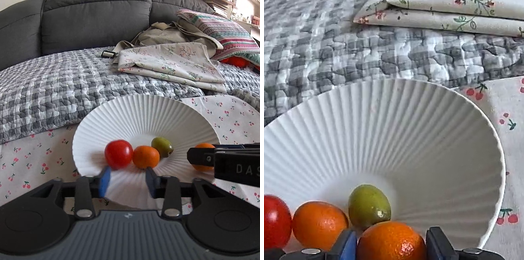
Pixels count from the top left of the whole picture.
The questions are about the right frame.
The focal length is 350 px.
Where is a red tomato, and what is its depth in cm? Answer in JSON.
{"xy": [264, 220], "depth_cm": 20.1}
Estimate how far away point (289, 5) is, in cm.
51.8
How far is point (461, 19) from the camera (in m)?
0.307
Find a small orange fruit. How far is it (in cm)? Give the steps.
Pixel: (320, 224)
Edge pixels: (300, 243), (334, 205)
Apparent span = sqrt((334 - 300)^2 + (243 - 205)^2) = 51 px
True span ≈ 3.3 cm
Depth = focal length * true span / apparent span = 350 * 3.3 / 51 = 22.6 cm
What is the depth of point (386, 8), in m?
0.334
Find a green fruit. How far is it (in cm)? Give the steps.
Pixel: (369, 205)
Edge pixels: (348, 213), (387, 197)
Apparent span = sqrt((387 - 348)^2 + (213 - 197)^2) = 42 px
True span ≈ 2.8 cm
Depth = focal length * true span / apparent span = 350 * 2.8 / 42 = 23.3 cm
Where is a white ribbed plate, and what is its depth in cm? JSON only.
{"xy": [391, 119], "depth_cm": 27.6}
